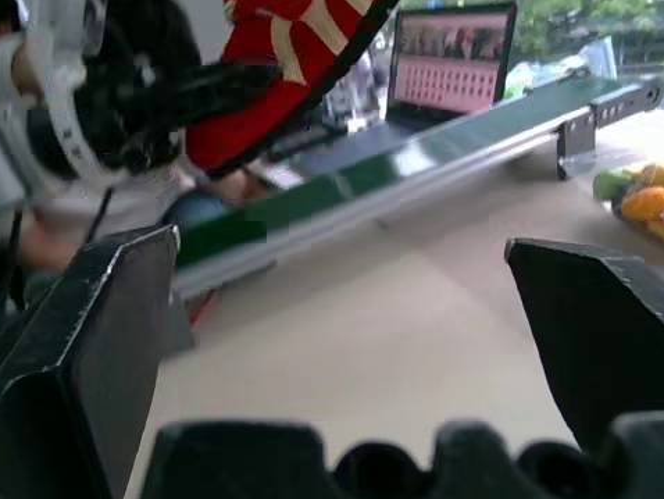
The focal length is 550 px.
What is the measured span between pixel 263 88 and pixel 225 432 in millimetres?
292

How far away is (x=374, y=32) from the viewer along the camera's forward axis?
0.974 feet

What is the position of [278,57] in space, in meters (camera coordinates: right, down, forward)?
(-0.032, -0.113, 0.316)

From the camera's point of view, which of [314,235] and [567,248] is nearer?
[567,248]

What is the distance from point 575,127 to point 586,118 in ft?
0.05

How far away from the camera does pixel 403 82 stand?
1071 mm

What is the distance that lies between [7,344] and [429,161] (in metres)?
0.48

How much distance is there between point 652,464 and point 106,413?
0.06 meters

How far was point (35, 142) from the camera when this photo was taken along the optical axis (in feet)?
1.06

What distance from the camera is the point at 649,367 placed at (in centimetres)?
7.1

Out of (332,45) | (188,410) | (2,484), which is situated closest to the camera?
(2,484)

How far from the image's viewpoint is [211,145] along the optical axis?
13.42 inches

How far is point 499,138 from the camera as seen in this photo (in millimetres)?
529

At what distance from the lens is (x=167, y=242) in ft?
0.34

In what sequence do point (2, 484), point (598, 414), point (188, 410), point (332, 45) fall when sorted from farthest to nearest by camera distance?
point (188, 410)
point (332, 45)
point (598, 414)
point (2, 484)

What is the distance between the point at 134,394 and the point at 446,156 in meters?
0.47

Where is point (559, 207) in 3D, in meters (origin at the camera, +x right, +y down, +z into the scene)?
(0.227, -0.042, 0.558)

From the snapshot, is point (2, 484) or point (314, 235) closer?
point (2, 484)

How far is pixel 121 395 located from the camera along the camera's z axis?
2.82 inches

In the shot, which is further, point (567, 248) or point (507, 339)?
point (507, 339)

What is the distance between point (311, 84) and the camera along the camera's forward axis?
12.44 inches

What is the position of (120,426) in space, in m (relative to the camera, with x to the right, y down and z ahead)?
(-0.028, 0.023, 0.071)

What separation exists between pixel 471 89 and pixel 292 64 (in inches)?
27.13
